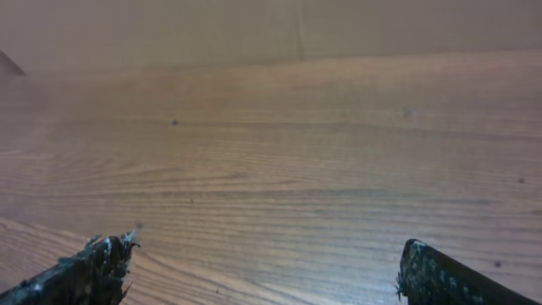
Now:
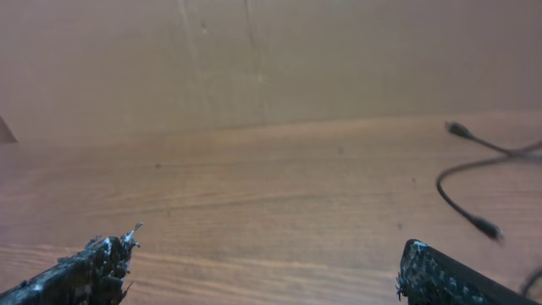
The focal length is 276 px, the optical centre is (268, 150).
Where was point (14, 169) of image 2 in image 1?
[27, 114]
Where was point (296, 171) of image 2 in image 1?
[348, 146]
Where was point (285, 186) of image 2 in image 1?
[334, 172]
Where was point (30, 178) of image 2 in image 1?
[42, 130]
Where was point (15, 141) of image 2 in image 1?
[22, 73]
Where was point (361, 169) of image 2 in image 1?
[439, 152]
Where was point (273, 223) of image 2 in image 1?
[320, 233]
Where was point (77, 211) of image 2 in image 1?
[94, 185]
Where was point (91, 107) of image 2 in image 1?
[88, 35]
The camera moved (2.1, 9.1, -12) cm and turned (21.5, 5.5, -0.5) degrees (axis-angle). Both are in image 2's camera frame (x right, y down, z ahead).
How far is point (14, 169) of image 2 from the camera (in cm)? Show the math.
Same point in image 1: (27, 114)
Lens distortion: small
With the camera's turn undone = (27, 114) rotated by (-21.5, -5.5, 0.5) degrees = (-30, 218)
Shift in y = 218 - 169 = 49 px
Pixels from centre = 218 - 150 = 68 px
Depth = (focal length × move down - pixels from centre × move ahead) / shift = (276 × 9.1 - 68 × (-12)) / 49 = (2511.6 - (-816)) / 49 = 3327.6 / 49 = 67.9 cm
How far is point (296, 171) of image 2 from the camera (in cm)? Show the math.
Same point in image 1: (348, 146)
Lens distortion: small
With the camera's turn undone = (348, 146) rotated by (-21.5, -5.5, 0.5) degrees = (324, 254)
Shift in y = 254 - 171 = 83 px
Pixels from centre = 254 - 150 = 104 px
Depth = (focal length × move down - pixels from centre × move ahead) / shift = (276 × 9.1 - 104 × (-12)) / 83 = (2511.6 - (-1248)) / 83 = 3759.6 / 83 = 45.3 cm
